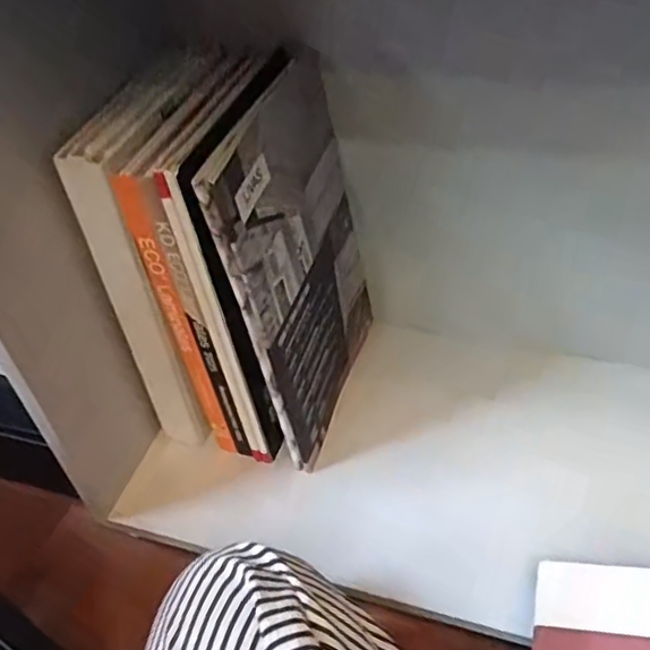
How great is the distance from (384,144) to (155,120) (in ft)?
0.923

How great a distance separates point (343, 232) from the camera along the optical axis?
72.3 cm

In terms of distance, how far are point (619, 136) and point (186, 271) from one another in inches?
20.06

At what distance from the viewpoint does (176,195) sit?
0.483 m

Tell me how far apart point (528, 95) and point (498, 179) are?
0.311 feet

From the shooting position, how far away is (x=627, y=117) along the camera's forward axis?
0.735m

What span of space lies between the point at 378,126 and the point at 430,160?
0.075m

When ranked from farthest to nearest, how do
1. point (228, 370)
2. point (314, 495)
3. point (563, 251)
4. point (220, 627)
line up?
point (563, 251) → point (314, 495) → point (228, 370) → point (220, 627)

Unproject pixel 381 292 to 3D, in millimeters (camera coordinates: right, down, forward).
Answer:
(65, -38, 786)

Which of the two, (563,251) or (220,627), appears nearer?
(220,627)

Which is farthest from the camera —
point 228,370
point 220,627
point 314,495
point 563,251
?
point 563,251

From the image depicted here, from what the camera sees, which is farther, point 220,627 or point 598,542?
point 598,542

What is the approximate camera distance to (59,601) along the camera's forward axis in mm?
726

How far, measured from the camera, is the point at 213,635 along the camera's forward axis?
0.445m

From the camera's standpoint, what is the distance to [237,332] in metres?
0.574

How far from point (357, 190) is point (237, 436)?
30.0 cm

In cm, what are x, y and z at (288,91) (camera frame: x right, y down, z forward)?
(-3.2, -20.3, 58.3)

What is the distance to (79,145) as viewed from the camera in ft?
1.708

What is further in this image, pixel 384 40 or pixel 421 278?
pixel 421 278

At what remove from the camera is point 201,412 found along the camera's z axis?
699 mm

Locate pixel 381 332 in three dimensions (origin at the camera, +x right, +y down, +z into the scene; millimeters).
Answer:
(66, 9, 788)

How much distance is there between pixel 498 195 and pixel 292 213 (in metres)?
0.298

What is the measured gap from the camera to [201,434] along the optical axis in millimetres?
727
